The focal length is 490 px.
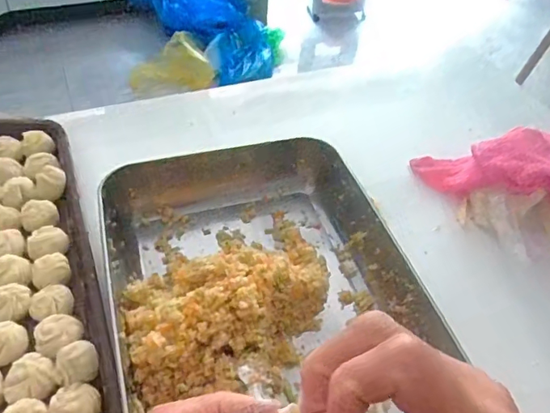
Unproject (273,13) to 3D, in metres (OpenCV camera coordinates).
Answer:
(-0.006, -0.939, 2.362)

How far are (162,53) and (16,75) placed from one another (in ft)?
1.675

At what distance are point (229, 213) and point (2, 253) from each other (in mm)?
173

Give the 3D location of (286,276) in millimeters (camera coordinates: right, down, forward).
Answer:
(8, 48, 330)

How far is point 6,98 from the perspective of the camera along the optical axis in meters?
1.709

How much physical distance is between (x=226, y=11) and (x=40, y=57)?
26.95 inches

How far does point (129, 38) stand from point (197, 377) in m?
1.739

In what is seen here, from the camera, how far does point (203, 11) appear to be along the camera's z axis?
1785 millimetres

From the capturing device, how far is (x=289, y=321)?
1.110 ft

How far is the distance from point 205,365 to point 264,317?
4.8 cm

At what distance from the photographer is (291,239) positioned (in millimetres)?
391

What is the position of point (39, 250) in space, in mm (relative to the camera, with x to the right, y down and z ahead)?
(-173, 32, 356)

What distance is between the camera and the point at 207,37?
1814mm

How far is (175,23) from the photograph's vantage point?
5.894ft

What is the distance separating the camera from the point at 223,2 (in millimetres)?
1786

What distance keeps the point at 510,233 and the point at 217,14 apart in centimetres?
163.2

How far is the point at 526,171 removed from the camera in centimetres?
38.7

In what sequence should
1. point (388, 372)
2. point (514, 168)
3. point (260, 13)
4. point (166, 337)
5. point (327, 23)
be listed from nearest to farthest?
point (388, 372)
point (166, 337)
point (514, 168)
point (260, 13)
point (327, 23)

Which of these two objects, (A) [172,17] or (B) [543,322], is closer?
(B) [543,322]

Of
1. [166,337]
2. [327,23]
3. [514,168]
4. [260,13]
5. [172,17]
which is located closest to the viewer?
[166,337]

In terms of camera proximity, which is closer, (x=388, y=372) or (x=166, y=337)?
(x=388, y=372)

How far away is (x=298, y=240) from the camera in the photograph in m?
0.391

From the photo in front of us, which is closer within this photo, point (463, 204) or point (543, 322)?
point (543, 322)
